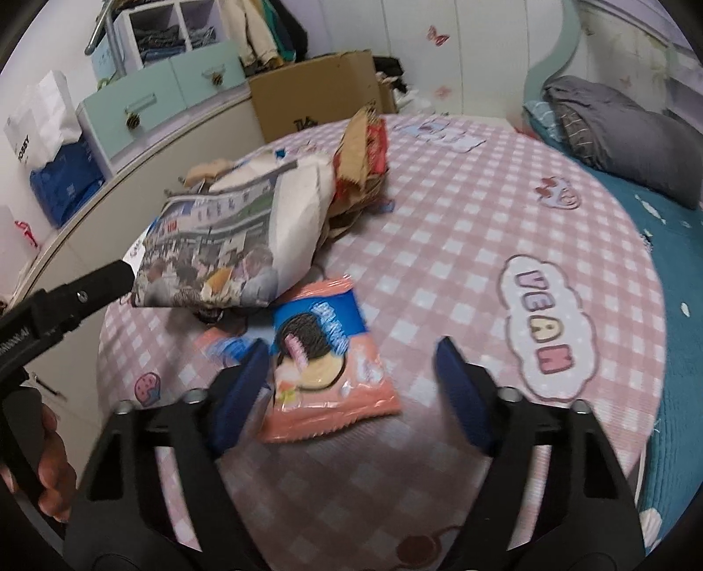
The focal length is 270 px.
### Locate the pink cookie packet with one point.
(324,361)

